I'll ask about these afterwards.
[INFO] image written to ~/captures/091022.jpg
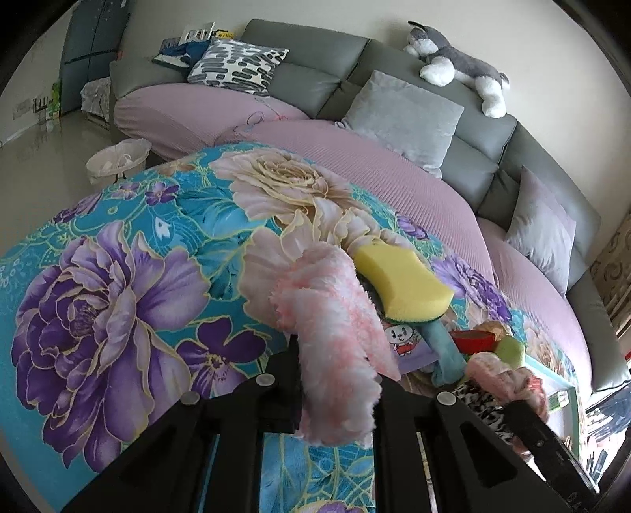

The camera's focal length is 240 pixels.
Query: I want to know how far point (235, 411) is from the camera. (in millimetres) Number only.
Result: 62
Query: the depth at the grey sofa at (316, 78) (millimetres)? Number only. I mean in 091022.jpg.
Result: 852
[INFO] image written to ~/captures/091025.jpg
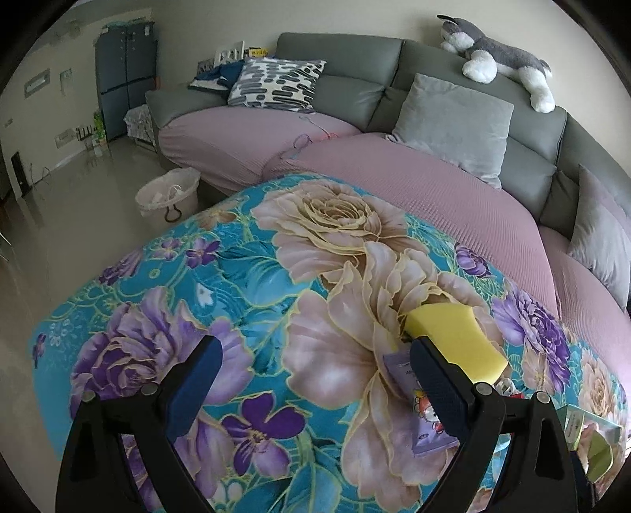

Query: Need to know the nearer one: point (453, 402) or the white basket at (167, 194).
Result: point (453, 402)
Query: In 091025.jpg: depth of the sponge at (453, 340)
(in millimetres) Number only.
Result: 179
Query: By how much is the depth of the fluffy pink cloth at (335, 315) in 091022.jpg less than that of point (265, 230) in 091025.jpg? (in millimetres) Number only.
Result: 199
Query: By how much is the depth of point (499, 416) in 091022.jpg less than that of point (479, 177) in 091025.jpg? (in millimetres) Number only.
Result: 472
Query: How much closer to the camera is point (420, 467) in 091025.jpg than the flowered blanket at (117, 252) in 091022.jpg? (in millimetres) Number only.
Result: 27
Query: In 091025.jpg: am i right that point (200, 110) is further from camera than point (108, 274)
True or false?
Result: true
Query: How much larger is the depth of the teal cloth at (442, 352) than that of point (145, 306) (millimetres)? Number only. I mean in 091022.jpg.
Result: 36
